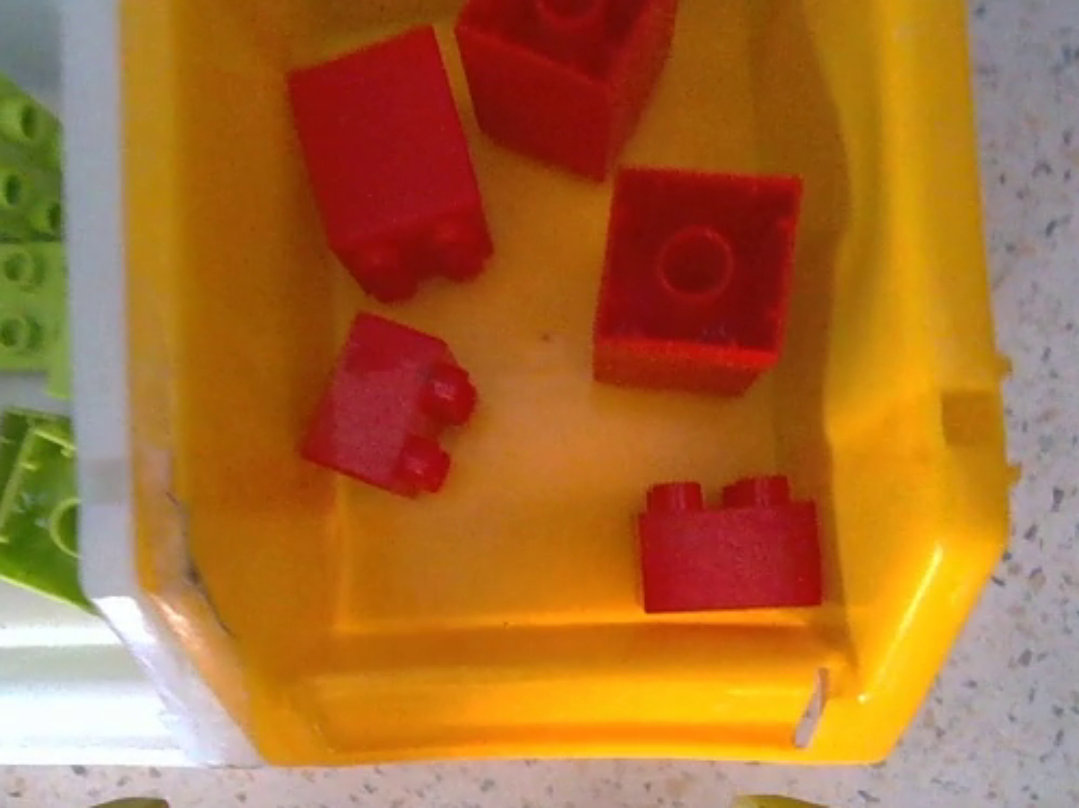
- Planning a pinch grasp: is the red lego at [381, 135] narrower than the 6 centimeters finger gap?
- Yes
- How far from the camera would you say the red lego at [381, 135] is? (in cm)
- About 16.7 centimeters.
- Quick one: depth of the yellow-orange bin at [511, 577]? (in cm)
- About 19.3 centimeters.
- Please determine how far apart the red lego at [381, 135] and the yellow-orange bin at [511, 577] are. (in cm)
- Around 9.7 centimeters, point to point.
